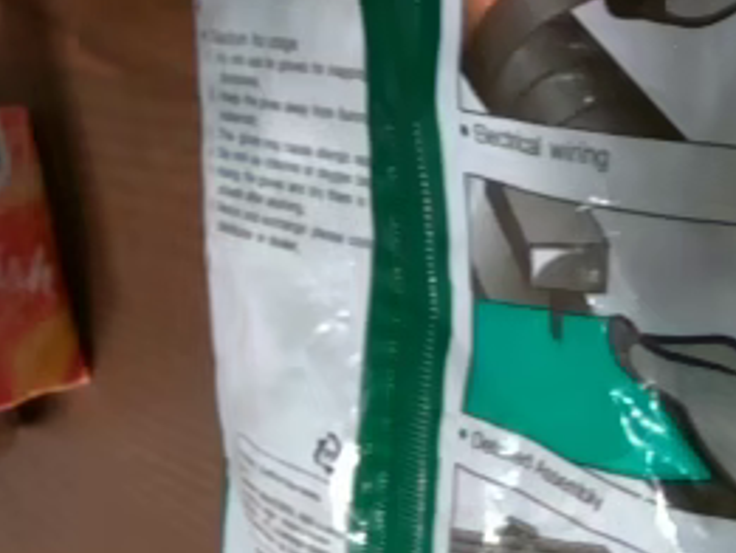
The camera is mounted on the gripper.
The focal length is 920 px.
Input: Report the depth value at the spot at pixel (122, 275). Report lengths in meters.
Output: I'd estimate 0.239 m.
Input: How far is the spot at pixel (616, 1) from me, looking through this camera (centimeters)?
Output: Close to 11.0 cm.
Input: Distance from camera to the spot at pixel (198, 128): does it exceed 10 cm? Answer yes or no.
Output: Yes.
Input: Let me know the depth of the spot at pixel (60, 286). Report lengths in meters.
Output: Maybe 0.253 m.
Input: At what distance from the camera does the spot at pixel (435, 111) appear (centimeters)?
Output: The spot at pixel (435, 111) sits about 13.6 cm away.
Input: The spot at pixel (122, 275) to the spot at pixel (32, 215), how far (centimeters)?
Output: I get 2.9 cm.
